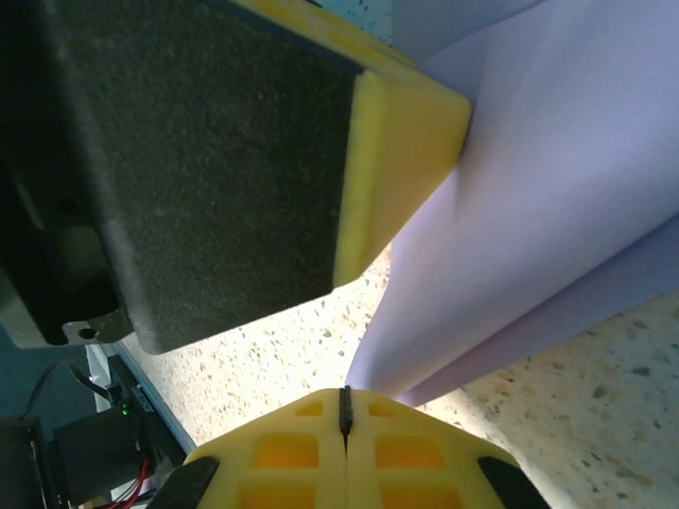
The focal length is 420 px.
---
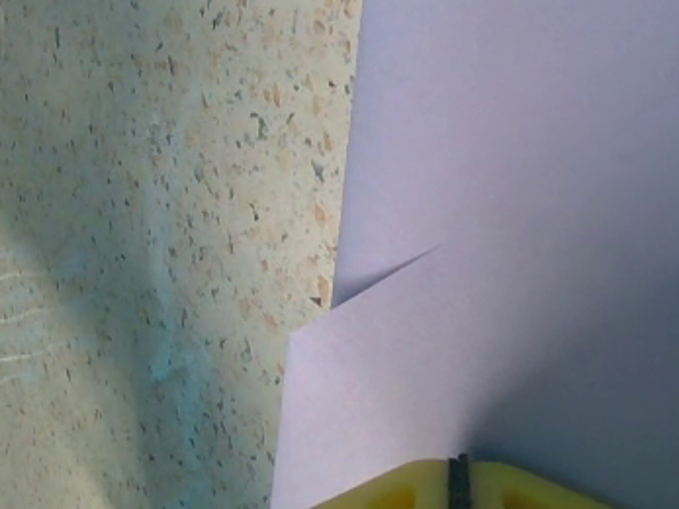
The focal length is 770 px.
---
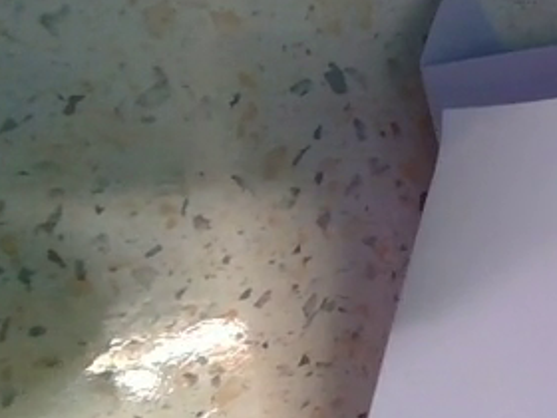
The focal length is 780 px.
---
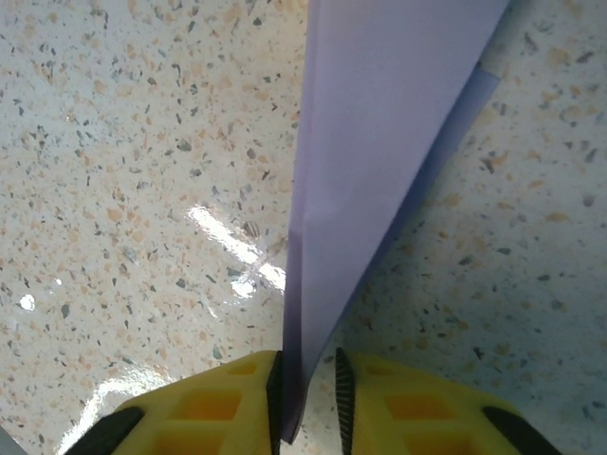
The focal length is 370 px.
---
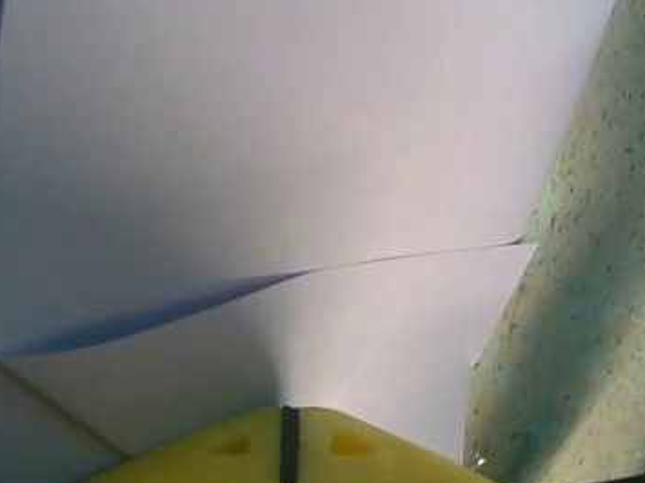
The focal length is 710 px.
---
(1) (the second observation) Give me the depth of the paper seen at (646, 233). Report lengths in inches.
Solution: Looks like 2.7 inches.
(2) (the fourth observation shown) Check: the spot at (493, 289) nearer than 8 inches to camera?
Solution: yes
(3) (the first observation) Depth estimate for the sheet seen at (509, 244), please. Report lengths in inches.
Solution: Its depth is about 3.0 inches.
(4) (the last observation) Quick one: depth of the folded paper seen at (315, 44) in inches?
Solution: Somewhere near 3.0 inches.
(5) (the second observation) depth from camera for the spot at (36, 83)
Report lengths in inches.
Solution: Estimated at 9.2 inches.
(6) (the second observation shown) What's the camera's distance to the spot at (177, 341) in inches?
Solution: About 6.8 inches.
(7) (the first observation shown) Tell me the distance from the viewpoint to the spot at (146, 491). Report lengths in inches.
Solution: It's 14.0 inches away.
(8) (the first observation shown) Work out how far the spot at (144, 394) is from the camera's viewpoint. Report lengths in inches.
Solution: About 14.1 inches from the camera.
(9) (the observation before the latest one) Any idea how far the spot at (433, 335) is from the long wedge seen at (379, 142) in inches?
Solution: I get 1.9 inches.
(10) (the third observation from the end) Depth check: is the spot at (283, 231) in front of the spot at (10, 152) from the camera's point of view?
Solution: no
